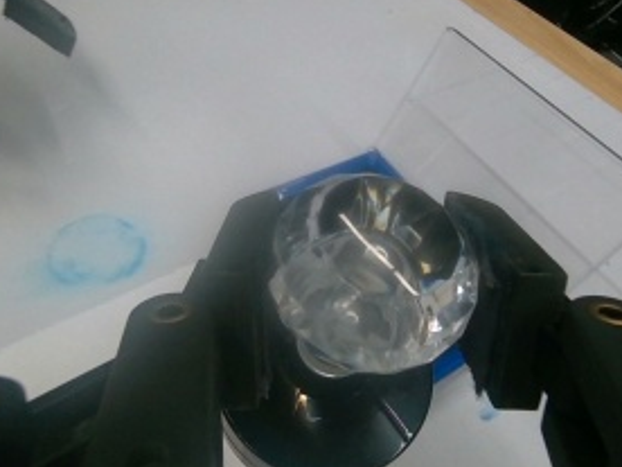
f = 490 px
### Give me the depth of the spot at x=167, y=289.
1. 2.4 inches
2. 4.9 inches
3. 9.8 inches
3

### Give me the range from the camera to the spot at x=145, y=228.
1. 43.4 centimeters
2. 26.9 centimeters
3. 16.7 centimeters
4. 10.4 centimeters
2

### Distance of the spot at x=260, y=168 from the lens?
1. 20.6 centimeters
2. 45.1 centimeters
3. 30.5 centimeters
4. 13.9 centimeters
3

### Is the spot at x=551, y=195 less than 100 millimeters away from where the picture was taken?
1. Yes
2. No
2

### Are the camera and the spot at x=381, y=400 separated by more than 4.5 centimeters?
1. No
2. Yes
2

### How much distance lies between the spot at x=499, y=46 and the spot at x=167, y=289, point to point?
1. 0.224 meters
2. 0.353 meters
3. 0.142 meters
2

